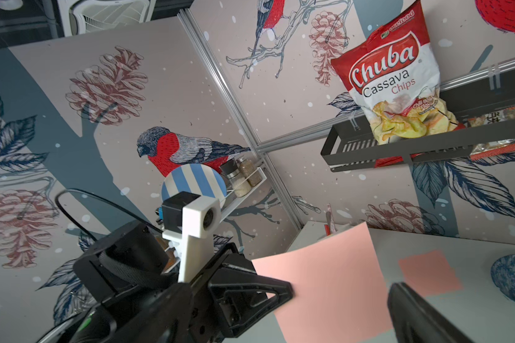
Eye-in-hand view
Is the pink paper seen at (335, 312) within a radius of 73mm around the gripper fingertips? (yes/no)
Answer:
No.
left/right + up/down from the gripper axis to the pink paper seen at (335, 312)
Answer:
43mm to the right and 108mm down.
